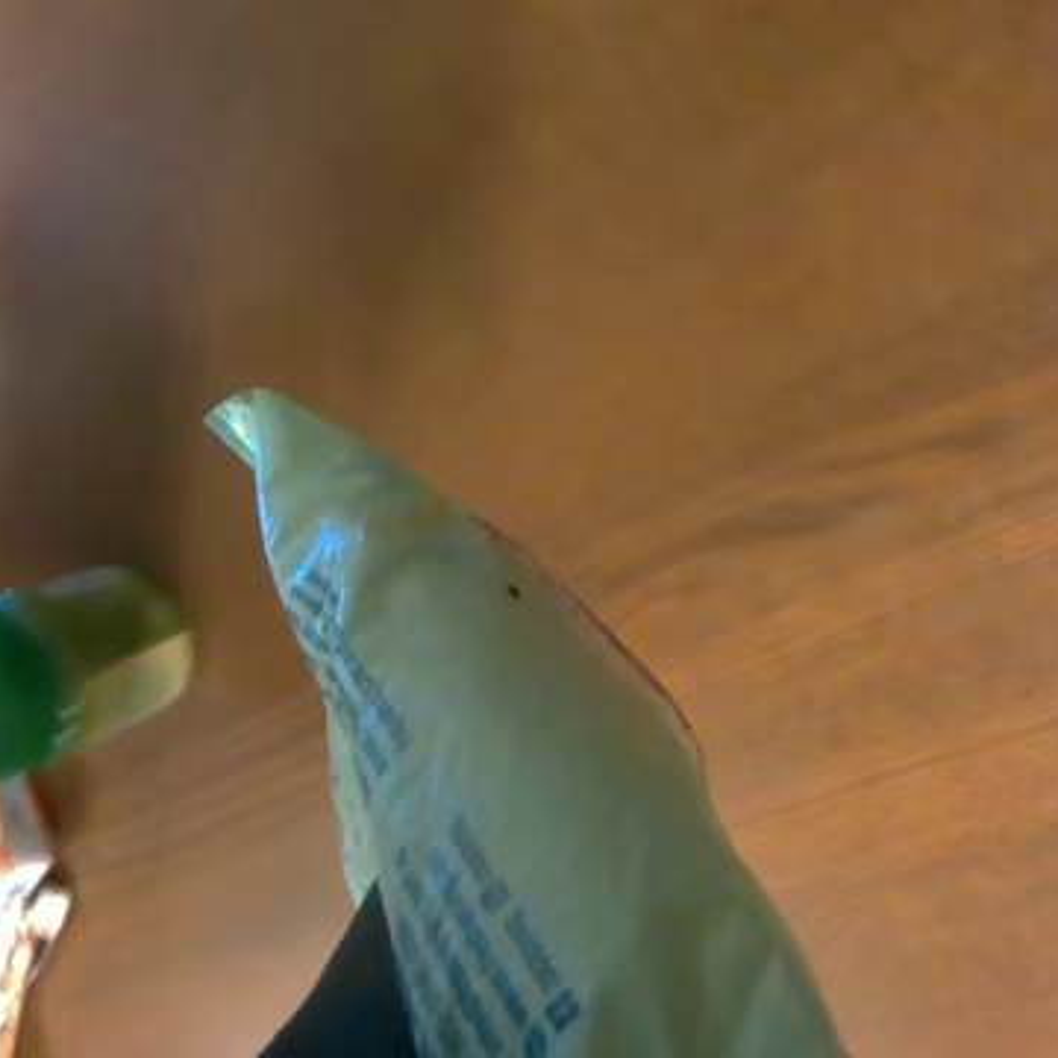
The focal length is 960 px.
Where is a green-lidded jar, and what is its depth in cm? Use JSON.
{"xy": [42, 665], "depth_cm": 34.9}
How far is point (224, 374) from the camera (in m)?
0.355
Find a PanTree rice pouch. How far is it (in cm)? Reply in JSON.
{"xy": [618, 968], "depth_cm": 6.3}
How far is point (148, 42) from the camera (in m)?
0.337
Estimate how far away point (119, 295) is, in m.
0.372
